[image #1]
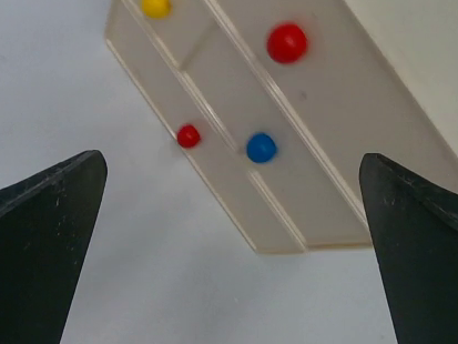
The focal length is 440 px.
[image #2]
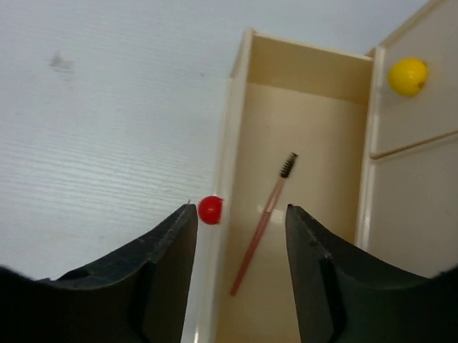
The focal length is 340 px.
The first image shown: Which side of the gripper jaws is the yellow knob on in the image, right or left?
Left.
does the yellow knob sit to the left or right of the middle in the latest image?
Right.
